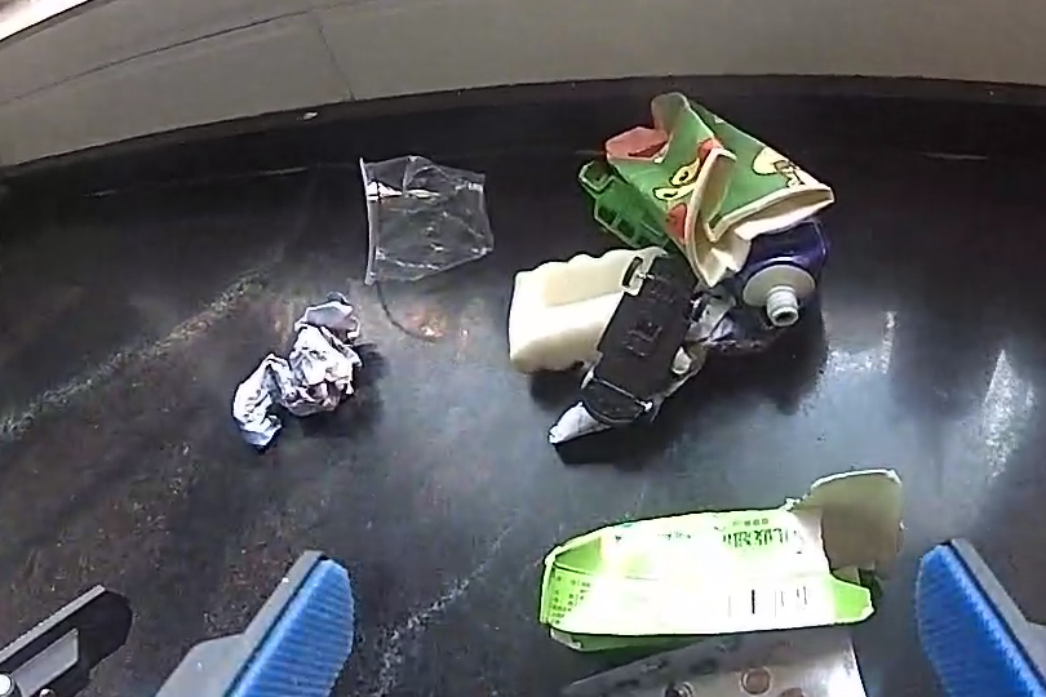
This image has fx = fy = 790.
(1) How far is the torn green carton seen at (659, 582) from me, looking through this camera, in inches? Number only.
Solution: 10.6
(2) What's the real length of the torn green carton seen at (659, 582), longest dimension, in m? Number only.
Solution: 0.128
